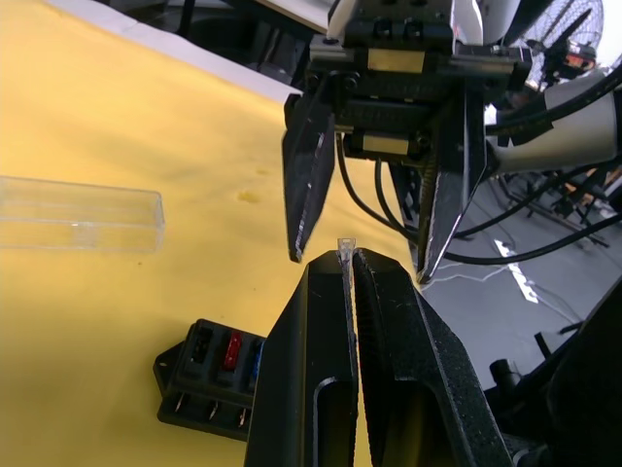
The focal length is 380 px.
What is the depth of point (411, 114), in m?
0.146
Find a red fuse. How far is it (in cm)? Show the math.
Location: (231, 354)
Edges: (228, 370), (237, 332)
Size in the image = √((237 − 228)² + (370 − 332)²) = 39 px
Physical size ≈ 1.9 cm
Depth = focal length × physical size / size in the image = 380 × 1.9 / 39 = 18.5 cm
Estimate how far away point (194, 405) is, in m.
0.176
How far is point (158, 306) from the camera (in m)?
0.223
